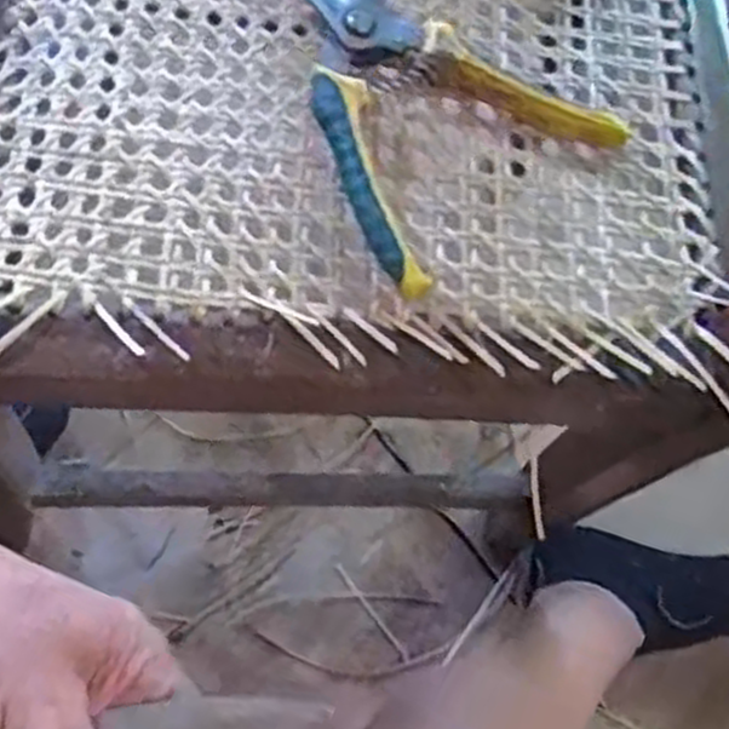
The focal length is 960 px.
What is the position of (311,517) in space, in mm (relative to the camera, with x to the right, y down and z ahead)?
(-46, 130, 817)

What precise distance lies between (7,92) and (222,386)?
0.174 meters

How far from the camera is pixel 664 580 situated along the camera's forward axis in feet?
2.589

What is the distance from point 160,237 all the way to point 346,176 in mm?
87

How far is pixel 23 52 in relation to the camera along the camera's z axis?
0.439 m

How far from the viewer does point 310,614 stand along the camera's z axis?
2.594 ft

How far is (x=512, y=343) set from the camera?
0.422 m

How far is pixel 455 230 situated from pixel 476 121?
5.7 centimetres

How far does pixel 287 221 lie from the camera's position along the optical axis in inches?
16.80

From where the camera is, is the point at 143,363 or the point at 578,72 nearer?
the point at 143,363

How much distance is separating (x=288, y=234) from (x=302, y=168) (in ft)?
0.110

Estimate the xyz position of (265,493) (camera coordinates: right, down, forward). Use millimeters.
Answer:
(-70, 90, 671)

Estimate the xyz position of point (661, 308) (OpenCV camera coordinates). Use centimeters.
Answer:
(13.1, -2.5, 43.6)

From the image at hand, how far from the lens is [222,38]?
45.8cm

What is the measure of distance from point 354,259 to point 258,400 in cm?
7.5

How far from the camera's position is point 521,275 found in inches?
17.05

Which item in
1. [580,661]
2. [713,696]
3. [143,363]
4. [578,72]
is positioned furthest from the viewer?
[713,696]

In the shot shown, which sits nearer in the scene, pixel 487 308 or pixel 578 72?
pixel 487 308

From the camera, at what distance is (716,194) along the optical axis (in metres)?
0.457

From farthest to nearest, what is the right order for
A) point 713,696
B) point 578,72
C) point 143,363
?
point 713,696 > point 578,72 > point 143,363

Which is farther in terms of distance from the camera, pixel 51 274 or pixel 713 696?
pixel 713 696

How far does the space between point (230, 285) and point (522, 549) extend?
18.37 inches

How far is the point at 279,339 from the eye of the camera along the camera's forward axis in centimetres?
40.7
